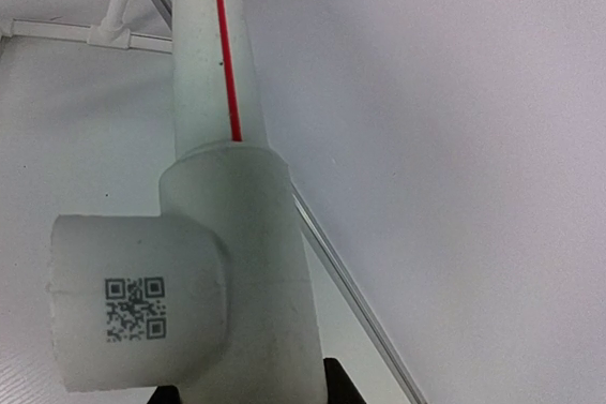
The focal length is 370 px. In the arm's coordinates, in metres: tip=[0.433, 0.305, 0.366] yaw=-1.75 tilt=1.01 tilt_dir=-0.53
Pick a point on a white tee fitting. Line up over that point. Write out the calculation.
White tee fitting: pixel (245, 295)
Spot straight below the gripper: (112, 354)
Offset right in the image ≈ -0.022 m, ignoring height (the point only appears right of the landing spot because of the viewpoint)
Offset up in the image ≈ 0.016 m
Image right, in the arm's axes = (cos(yaw), sin(yaw)) = (cos(-1.75), sin(-1.75)) = (-0.178, -0.984)
Image up, in the arm's axes = (-sin(yaw), cos(yaw)) = (0.984, -0.178)
Move = offset right · image right + offset up · image up = -0.022 · (-0.178, -0.984) + 0.016 · (0.984, -0.178) = (0.020, 0.019) m
Target = tip + move = (0.433, 0.305) + (0.020, 0.019) = (0.453, 0.324) m
Distance to move = √(0.020² + 0.019²) = 0.028 m
Lined up before the move (within 0.02 m)? 0.028 ≥ 0.02, so no
